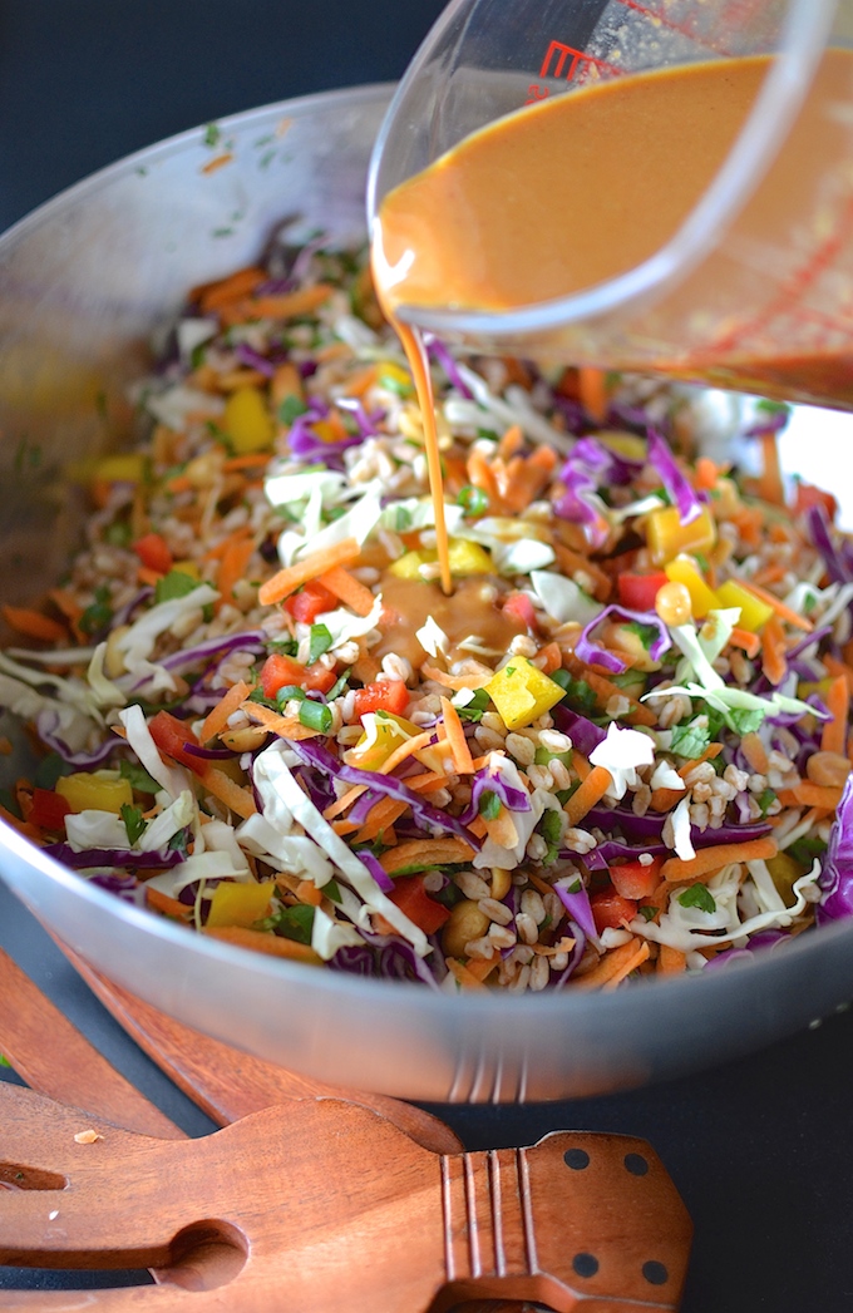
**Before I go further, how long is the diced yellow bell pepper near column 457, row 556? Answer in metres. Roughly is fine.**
around 0.03 metres

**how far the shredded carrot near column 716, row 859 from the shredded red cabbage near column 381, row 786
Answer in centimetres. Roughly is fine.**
around 9 centimetres

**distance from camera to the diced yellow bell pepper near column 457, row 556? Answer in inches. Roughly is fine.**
around 19 inches

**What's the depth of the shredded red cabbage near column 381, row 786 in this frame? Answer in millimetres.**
around 430 millimetres

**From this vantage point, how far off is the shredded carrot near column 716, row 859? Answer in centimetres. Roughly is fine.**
around 44 centimetres

